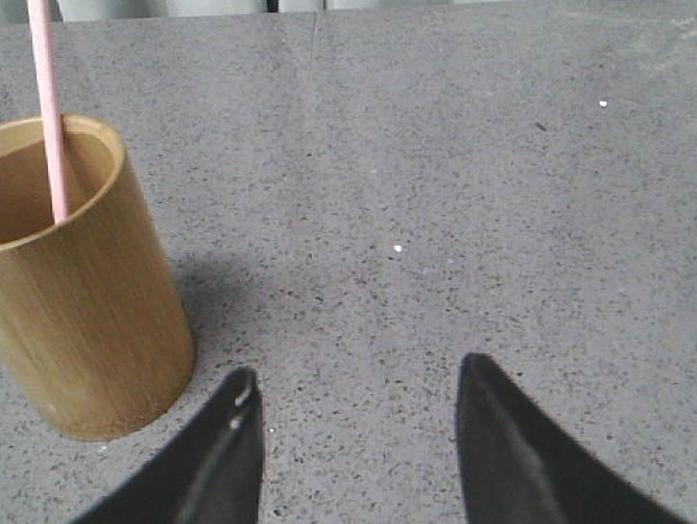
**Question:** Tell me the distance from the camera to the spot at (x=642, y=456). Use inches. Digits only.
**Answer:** 12.2

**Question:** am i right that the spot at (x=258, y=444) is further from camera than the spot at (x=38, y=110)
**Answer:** no

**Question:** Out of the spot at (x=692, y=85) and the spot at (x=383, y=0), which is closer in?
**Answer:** spot at (x=692, y=85)

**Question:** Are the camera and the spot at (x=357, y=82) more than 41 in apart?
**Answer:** no

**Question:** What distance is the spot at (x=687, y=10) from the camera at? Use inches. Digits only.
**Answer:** 22.5

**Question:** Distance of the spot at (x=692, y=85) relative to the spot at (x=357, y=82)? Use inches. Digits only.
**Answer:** 9.6

